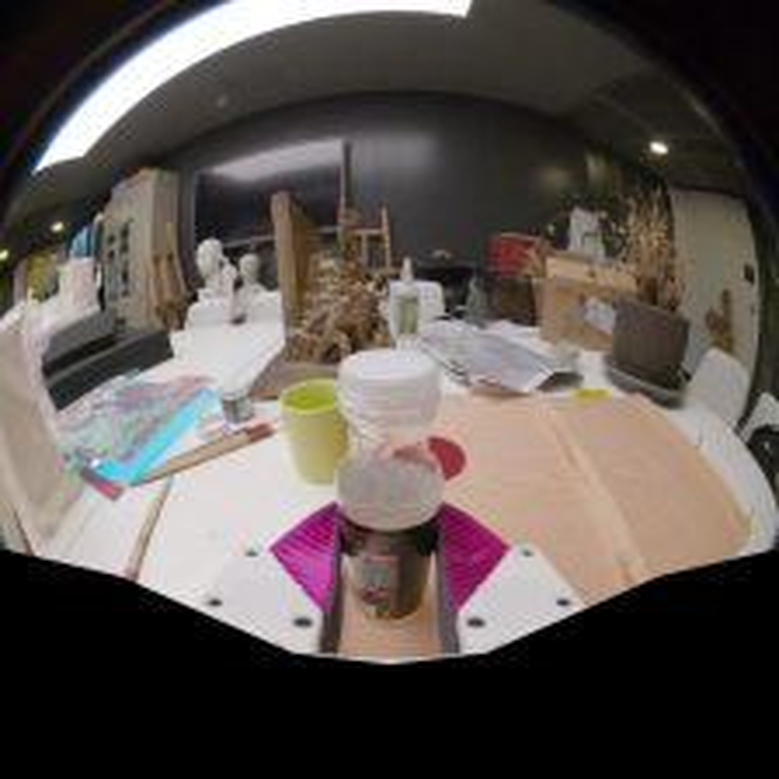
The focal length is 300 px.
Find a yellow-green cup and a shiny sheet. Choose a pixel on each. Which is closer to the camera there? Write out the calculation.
Yellow-green cup: pixel (318, 429), depth: about 29.9 cm
Shiny sheet: pixel (147, 432), depth: about 34.1 cm
Depths: 29.9 < 34.1
Answer: yellow-green cup
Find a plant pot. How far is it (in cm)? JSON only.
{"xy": [648, 342], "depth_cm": 46.2}
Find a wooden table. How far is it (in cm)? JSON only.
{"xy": [575, 471], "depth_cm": 32.4}
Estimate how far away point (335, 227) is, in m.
2.138
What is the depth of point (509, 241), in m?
1.829
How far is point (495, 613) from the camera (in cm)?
6.2
